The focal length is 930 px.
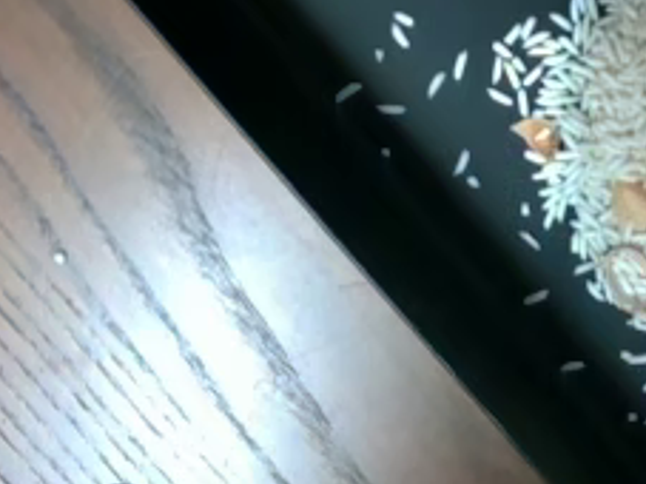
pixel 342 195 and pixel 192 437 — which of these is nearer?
pixel 342 195

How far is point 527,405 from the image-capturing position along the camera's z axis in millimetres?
221

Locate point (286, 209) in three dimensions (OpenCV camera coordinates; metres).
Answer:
(-0.008, -0.008, 0.237)

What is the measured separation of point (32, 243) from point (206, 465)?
0.073 metres

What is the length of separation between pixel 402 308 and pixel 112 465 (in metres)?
0.107

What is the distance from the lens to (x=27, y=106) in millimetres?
243

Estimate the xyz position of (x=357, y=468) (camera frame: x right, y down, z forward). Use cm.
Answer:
(1.0, 6.0, 25.1)

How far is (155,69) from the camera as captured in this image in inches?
9.25

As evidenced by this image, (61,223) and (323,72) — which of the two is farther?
(61,223)

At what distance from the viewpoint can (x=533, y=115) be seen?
21.6cm

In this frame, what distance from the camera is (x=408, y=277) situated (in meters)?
0.214

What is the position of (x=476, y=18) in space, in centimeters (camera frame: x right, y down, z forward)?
(3.6, -5.3, 21.4)

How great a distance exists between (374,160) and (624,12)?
6.9cm

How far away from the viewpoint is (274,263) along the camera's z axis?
241mm

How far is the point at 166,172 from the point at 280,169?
0.057 meters

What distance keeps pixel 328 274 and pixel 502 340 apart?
0.047 meters

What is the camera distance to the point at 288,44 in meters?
0.225

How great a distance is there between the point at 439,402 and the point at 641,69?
0.100 metres

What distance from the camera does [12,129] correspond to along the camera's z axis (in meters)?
0.245

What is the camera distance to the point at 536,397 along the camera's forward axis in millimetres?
226
